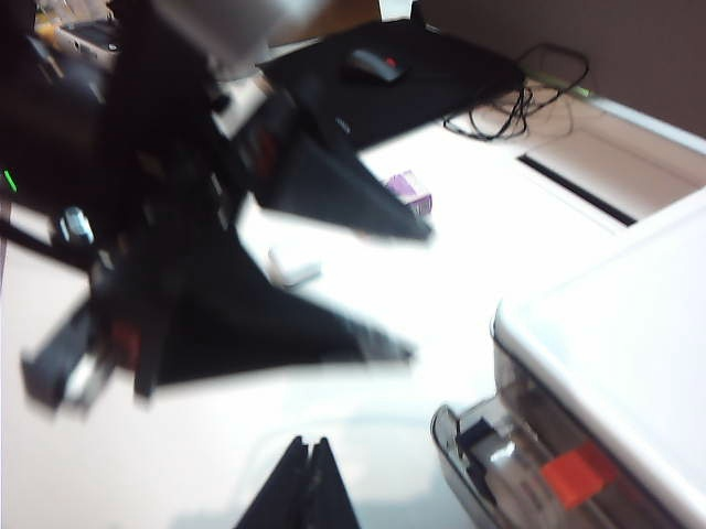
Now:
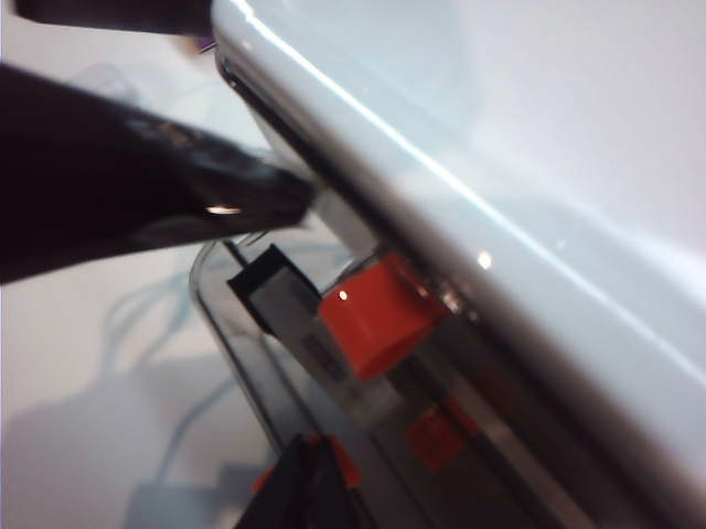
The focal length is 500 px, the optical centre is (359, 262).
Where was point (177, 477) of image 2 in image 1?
out of view
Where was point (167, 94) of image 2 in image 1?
[331, 270]
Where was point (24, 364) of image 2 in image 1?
[221, 461]
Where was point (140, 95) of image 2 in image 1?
[314, 270]
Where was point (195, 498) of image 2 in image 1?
out of view
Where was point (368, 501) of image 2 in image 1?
out of view
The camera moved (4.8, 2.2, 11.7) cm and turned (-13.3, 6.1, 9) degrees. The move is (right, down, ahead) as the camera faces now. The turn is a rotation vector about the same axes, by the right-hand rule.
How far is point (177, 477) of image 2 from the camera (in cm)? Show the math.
In image 1: out of view, so can't triangulate
Depth ~ 21.0 cm
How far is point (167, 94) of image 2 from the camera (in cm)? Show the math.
In image 1: (331, 270)
Lens distortion: small
With the camera's turn undone = (331, 270) rotated by (13.3, -6.1, -9) degrees = (268, 161)
Shift in x = 268 - 167 = 101 px
Pixels from centre = 268 - 359 = -91 px
Depth = (focal length * move right - pixels from centre * move ahead) / shift = (500 * 4.8 - (-91) * 11.7) / 101 = (2400 - (-1064.7)) / 101 = 3464.7 / 101 = 34.3 cm
